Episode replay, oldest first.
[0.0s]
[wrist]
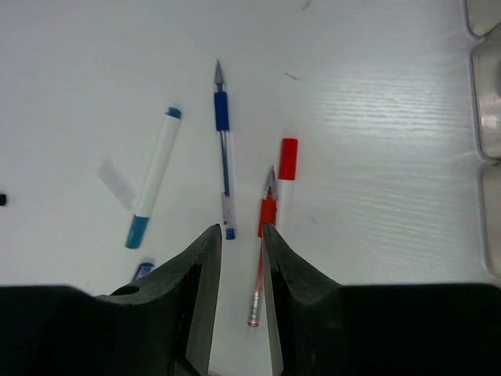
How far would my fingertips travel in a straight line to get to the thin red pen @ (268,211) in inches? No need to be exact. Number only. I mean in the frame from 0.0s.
3
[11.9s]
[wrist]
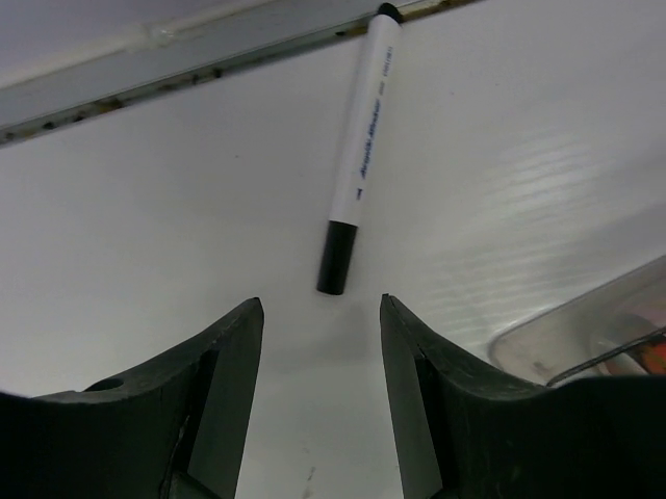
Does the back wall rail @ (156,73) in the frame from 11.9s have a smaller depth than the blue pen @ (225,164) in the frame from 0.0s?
yes
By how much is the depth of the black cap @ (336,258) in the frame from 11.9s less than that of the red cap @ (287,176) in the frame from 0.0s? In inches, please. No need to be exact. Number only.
2
